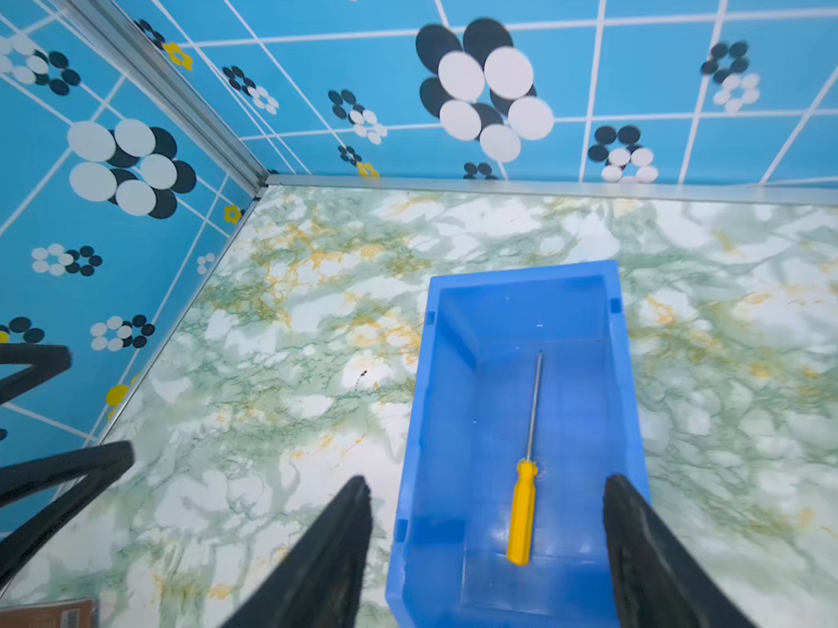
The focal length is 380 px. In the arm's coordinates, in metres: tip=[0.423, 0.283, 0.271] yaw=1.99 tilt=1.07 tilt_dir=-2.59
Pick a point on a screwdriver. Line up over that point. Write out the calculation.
Screwdriver: pixel (521, 527)
Going straight down, the gripper lands at: (540, 539)
Error right in the picture ≈ -0.012 m
Error up in the picture ≈ 0.008 m
Picture right, in the arm's axes = (cos(yaw), sin(yaw)) = (cos(1.99), sin(1.99)) = (-0.407, 0.913)
Picture up, in the arm's axes = (-sin(yaw), cos(yaw)) = (-0.913, -0.407)
Move = error right × picture right + error up × picture up = -0.012 × (-0.407, 0.913) + 0.008 × (-0.913, -0.407) = (-0.002, -0.014) m
Target = tip + move = (0.423, 0.283) + (-0.002, -0.014) = (0.421, 0.269) m
Distance to move = √((-0.002)² + (-0.014)²) = 0.014 m
Lined up before the move (within 0.02 m)? 0.014 < 0.02, so yes
